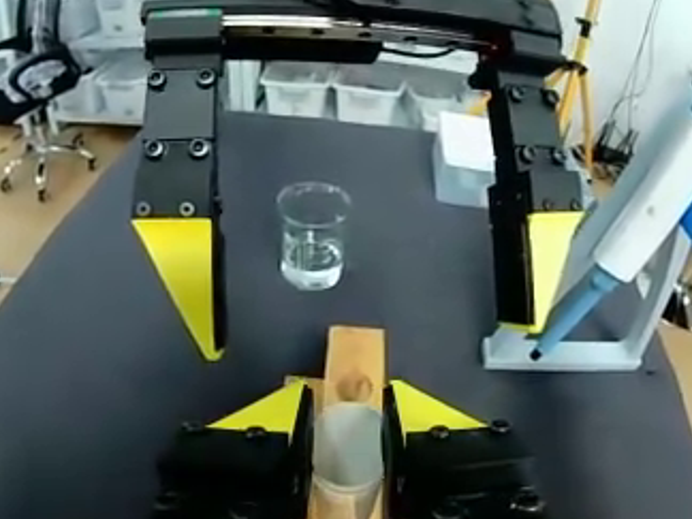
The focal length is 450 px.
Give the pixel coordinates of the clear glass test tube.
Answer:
(347,464)

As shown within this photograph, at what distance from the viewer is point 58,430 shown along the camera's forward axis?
28.8cm

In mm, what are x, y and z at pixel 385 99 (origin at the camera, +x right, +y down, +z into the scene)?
(170, -687, 1849)

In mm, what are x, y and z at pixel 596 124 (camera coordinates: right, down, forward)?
(1434, -744, 2202)

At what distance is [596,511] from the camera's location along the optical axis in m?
0.27

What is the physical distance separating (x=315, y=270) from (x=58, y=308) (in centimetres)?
25.8

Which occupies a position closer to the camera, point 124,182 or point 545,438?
point 545,438

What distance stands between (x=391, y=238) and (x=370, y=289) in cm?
8.2

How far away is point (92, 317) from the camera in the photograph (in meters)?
0.37

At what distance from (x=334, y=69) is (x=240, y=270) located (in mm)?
1781

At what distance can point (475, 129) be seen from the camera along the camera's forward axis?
561mm

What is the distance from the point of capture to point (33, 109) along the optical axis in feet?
4.62

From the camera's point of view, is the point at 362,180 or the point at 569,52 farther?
the point at 569,52

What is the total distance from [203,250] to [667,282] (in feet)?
1.13

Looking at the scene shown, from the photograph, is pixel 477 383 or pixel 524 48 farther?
pixel 477 383

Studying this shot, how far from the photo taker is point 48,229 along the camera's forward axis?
60.37 inches

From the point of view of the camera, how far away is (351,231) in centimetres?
49.2

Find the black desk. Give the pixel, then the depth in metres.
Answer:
[84, 370], 0.333 metres

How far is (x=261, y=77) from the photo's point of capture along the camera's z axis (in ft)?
6.16
